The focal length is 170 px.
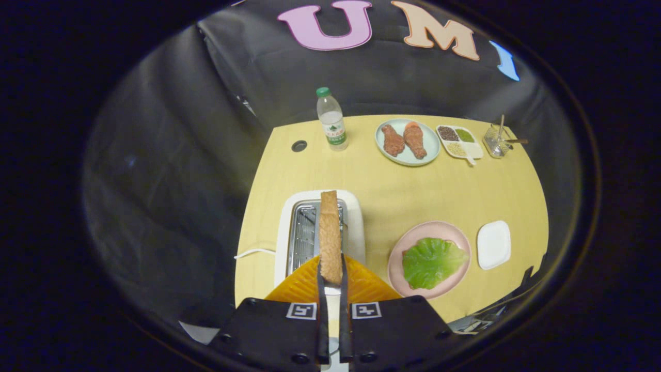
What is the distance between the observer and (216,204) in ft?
1.951

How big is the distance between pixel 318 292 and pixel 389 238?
1.051 ft

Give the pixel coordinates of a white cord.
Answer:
(262, 250)

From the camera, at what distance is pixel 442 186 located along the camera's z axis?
39.8cm

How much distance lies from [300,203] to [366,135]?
40.5 centimetres

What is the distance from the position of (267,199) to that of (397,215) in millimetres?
373

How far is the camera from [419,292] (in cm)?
27.7

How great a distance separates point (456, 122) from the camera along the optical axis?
50.7 centimetres

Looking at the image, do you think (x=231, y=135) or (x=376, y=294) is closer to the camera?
(x=376, y=294)

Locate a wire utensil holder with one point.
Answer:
(497,141)

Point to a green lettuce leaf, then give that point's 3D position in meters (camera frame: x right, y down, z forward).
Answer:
(431, 261), at (0.202, 0.163, 0.283)

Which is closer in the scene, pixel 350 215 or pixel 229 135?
pixel 350 215

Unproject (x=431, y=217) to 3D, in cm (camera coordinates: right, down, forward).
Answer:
(24.0, 6.9, 36.7)

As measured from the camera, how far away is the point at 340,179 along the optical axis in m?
0.473

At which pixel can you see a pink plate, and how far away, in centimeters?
(454, 235), 31.5 centimeters

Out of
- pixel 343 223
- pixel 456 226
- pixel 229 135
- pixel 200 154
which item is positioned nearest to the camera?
pixel 343 223

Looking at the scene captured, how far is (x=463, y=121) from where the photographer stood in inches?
19.89

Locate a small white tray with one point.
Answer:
[493, 244]

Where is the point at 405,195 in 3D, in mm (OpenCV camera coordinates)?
(181, 8, 412)

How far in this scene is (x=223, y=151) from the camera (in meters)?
0.582

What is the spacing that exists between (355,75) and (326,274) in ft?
2.313

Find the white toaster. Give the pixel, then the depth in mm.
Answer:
[356,217], 232 mm

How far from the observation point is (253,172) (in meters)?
0.766
